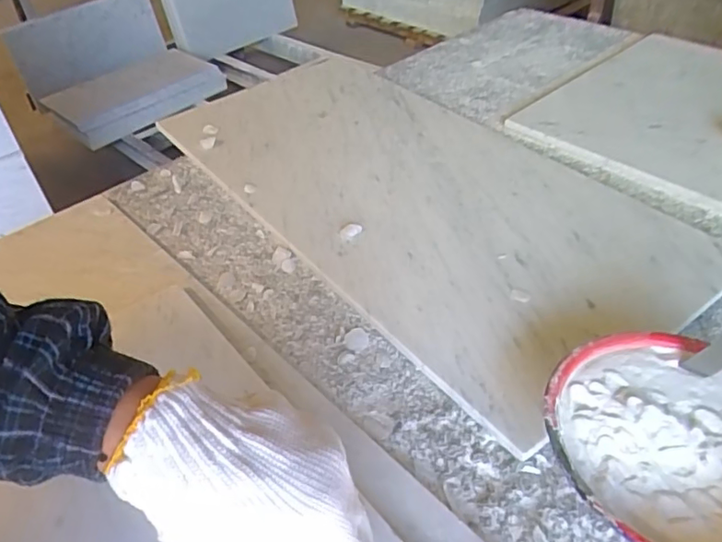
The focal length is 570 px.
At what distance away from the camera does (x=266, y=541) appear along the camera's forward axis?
241 millimetres

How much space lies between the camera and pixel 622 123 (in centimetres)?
68.0

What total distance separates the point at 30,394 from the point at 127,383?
39mm

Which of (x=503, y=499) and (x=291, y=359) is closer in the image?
(x=503, y=499)

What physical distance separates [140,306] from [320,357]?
0.164m

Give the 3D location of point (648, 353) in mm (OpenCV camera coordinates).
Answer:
(197, 57, 406)

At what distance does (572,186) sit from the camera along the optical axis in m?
0.605

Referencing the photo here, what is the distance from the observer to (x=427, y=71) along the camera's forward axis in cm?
83.5

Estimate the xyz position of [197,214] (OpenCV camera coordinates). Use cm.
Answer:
(-17.6, -6.1, 59.8)

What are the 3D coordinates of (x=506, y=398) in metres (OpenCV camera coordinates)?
(0.103, 0.091, 0.413)

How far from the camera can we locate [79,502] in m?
0.348

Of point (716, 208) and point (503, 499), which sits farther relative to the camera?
point (716, 208)

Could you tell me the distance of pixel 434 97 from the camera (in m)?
0.767

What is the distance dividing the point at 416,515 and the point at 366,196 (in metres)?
0.337

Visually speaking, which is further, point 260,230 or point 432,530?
point 260,230

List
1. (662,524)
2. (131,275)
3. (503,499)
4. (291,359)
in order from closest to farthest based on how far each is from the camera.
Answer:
(662,524) < (503,499) < (291,359) < (131,275)

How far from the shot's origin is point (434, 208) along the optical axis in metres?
0.574

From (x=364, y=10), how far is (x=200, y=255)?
2.171m

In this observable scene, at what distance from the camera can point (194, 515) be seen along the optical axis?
0.238 metres

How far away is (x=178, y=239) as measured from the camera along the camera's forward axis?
567mm

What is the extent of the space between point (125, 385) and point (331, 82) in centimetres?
60.6

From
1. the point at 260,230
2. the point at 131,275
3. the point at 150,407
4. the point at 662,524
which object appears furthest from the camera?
the point at 260,230

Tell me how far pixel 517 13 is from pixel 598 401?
0.805m
